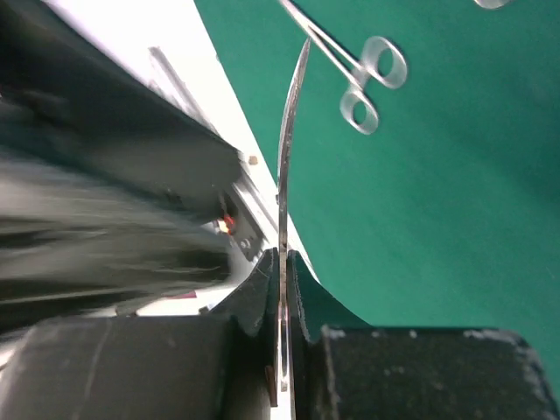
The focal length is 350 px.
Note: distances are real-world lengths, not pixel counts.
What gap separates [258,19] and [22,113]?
22.9 centimetres

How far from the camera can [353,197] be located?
0.848 feet

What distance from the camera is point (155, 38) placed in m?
0.535

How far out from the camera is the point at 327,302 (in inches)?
3.46

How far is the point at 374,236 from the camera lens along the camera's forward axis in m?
0.254

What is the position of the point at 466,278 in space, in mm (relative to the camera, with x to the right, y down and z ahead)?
(104, 37, 197)

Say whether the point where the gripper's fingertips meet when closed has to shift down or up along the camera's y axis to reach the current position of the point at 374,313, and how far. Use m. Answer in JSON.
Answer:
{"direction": "down", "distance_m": 0.064}

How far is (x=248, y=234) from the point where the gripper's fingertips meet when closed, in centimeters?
31.5

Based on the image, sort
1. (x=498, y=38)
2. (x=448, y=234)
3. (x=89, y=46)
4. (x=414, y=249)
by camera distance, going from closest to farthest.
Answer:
(x=89, y=46) → (x=498, y=38) → (x=448, y=234) → (x=414, y=249)

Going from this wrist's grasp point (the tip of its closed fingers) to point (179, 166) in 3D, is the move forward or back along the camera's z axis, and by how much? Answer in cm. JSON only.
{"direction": "back", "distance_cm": 3.3}

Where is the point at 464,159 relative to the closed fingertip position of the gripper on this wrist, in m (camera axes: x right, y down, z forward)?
(0.091, -0.046, 0.024)

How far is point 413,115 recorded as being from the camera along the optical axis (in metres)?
0.190

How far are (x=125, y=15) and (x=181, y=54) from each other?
0.473ft

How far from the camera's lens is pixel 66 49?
9.6cm

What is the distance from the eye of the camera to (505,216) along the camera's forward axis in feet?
0.545

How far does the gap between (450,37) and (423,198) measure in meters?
0.086

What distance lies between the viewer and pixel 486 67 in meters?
0.150

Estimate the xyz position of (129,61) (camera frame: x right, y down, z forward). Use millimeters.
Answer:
(-269, -262, 580)

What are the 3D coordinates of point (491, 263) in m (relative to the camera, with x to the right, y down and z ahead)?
(0.109, 0.026, 0.181)

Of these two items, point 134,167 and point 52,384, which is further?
point 134,167

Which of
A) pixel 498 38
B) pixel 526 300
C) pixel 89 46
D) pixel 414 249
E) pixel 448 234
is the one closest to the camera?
pixel 89 46

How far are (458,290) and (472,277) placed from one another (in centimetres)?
1.6

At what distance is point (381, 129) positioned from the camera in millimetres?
212

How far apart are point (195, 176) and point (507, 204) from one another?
0.144 metres

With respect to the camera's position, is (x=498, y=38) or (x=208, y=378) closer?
(x=208, y=378)

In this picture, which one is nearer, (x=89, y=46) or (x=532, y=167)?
(x=89, y=46)

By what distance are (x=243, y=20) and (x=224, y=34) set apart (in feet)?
0.148
